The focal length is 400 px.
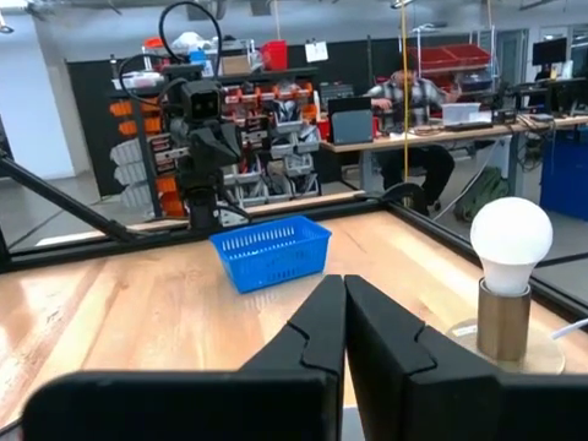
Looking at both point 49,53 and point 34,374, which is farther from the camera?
point 49,53

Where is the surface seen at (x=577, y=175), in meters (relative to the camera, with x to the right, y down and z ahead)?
(2.198, -0.346, 3.015)

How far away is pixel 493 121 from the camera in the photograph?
291.7 cm

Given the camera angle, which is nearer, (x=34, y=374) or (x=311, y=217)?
(x=34, y=374)

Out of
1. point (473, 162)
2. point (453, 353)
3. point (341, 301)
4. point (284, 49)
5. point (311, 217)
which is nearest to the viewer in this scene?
point (453, 353)

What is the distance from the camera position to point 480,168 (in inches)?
132.70

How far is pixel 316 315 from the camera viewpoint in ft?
0.26

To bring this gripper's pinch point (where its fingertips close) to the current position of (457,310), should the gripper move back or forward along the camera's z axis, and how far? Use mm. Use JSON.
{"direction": "forward", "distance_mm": 327}

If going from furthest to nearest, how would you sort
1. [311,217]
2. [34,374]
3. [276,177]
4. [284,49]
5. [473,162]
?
1. [473,162]
2. [276,177]
3. [284,49]
4. [311,217]
5. [34,374]

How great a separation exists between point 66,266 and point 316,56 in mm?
4687

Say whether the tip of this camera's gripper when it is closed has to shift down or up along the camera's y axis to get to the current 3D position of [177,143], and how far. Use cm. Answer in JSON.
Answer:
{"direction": "up", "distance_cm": 13.4}

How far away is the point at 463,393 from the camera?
0.04 m

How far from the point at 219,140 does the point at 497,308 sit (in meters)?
0.40

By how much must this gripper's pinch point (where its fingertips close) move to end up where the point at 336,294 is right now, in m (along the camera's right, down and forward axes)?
(-0.004, -0.003, -0.020)

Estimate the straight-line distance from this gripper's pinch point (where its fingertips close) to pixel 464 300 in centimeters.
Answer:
39.7

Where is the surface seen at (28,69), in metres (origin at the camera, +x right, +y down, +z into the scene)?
(-3.039, -1.733, 4.618)

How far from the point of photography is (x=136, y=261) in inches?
27.38

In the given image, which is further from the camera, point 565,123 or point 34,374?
point 565,123

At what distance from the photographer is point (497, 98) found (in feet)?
10.89

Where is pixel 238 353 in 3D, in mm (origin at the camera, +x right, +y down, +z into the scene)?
(-57, 137, 408)

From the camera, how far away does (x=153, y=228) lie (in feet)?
2.67

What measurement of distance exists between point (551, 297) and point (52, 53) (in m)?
5.57

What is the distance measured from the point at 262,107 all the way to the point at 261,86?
0.420ft

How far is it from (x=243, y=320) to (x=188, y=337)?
0.213 feet

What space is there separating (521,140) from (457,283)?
3.12 m

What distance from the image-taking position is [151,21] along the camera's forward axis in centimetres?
466.9

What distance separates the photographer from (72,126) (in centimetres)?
483.7
